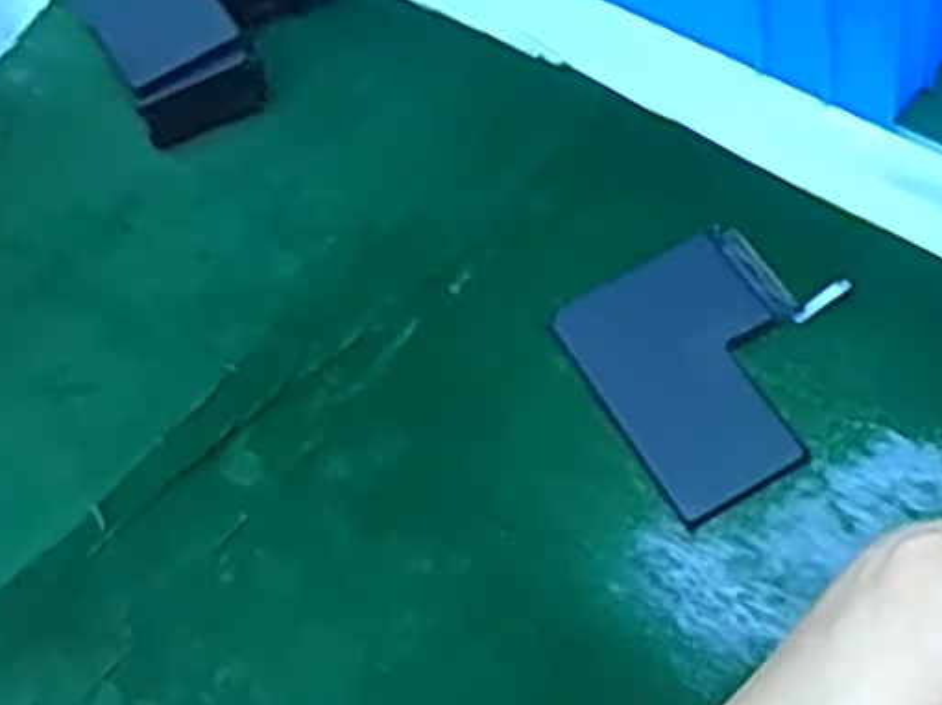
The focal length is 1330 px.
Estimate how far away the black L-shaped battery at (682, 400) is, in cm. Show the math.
Edges: (613, 428), (847, 282)
Actual span ≈ 8.6 cm
Span in pixels = sqrt((847 - 613)^2 + (428 - 282)^2) = 276 px
Distance = focal length * actual span / span in pixels = 1330 * 8.6 / 276 = 41.4 cm
